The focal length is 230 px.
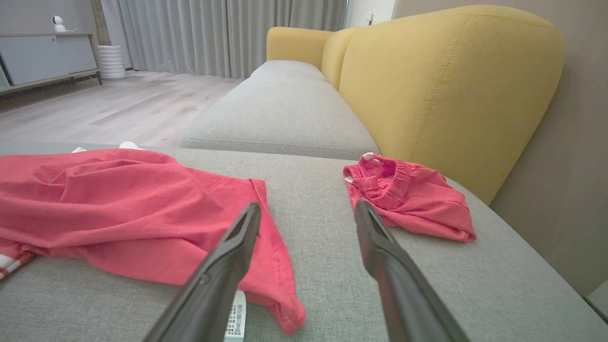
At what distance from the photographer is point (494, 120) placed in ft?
1.641

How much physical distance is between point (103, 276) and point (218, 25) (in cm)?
378.8

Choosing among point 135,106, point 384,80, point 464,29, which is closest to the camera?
point 464,29

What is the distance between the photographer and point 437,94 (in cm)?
49.6

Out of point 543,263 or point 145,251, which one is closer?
point 145,251

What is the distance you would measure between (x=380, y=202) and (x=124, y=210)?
10.37 inches

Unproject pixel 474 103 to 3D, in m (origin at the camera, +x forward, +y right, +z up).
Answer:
(0.485, 0.360, 0.183)

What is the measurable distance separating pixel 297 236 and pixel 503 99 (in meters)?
0.537

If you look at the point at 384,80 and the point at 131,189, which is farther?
the point at 384,80

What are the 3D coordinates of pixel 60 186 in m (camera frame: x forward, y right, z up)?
(0.209, -0.229, 0.003)

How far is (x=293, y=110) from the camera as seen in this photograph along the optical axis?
734 millimetres

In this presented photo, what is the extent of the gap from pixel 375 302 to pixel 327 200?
145 mm

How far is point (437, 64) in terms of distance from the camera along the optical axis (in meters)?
0.485

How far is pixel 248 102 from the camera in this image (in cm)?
78.3

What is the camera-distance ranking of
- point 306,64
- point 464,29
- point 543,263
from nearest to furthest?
1. point 543,263
2. point 464,29
3. point 306,64

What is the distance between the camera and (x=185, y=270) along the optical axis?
7.16 inches

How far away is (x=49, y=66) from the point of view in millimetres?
1802

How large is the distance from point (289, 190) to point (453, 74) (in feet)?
1.398

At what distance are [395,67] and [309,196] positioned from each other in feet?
1.772

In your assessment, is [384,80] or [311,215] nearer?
[311,215]

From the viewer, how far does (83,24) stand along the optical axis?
2314 millimetres

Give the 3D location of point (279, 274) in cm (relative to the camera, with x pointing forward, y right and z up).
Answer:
(20.2, -2.2, -7.3)

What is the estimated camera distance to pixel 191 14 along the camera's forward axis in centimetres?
299.4
